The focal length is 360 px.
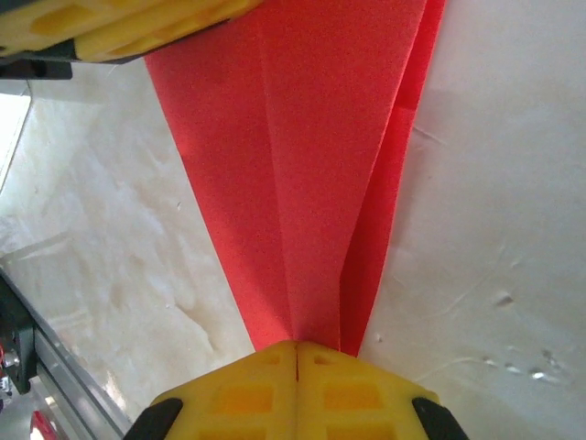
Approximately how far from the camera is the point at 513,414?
68 mm

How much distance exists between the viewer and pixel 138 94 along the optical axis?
131mm

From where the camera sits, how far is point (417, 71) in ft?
0.226

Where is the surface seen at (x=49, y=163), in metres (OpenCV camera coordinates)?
(-0.133, -0.033, 0.195)

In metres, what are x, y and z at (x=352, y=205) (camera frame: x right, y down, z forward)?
(0.013, -0.004, 0.081)

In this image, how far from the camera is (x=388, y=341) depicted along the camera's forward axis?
83mm

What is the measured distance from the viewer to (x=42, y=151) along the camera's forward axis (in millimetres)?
198

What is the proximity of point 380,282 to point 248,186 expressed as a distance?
45mm

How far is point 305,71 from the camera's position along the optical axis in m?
0.082

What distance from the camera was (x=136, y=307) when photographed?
15.6 centimetres

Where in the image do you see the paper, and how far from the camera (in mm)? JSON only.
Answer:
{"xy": [302, 184], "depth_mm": 89}

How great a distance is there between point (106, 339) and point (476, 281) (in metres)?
0.179

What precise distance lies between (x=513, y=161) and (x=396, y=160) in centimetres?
2.1

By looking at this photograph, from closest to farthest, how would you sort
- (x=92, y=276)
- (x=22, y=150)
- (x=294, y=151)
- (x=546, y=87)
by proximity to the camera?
(x=546, y=87) → (x=294, y=151) → (x=92, y=276) → (x=22, y=150)

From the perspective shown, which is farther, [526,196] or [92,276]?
[92,276]

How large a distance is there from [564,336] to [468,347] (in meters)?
0.016

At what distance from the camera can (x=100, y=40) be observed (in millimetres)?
65

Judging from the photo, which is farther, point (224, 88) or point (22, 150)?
point (22, 150)
